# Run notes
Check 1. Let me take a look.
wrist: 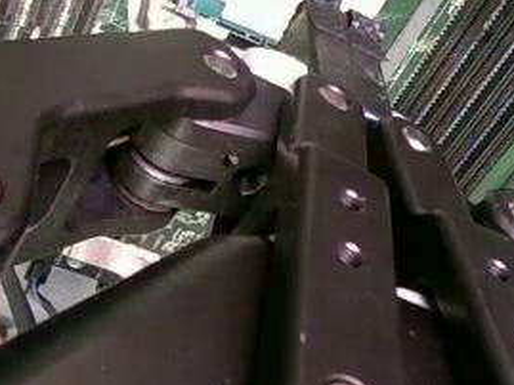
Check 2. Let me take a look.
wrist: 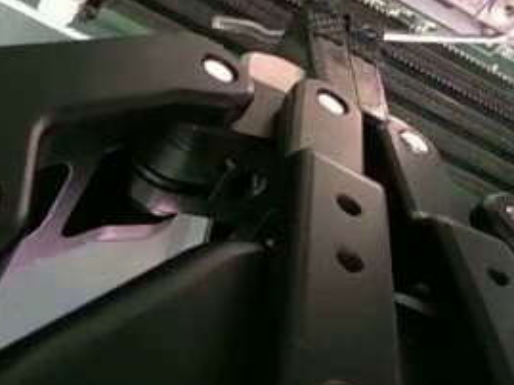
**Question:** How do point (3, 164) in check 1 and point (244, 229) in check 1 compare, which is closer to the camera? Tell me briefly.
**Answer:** That would be point (3, 164) in check 1.

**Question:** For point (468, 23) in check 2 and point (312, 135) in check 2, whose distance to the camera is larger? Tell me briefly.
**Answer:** I think point (468, 23) in check 2.

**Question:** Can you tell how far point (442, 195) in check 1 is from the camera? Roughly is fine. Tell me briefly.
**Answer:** I'd estimate 11 cm.

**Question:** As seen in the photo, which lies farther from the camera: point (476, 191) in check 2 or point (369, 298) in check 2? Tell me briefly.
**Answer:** My answer is point (476, 191) in check 2.

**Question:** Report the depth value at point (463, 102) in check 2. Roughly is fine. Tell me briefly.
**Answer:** Maybe 20 cm.

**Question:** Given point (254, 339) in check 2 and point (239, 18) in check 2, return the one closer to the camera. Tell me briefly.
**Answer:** Point (254, 339) in check 2, by the look of it.

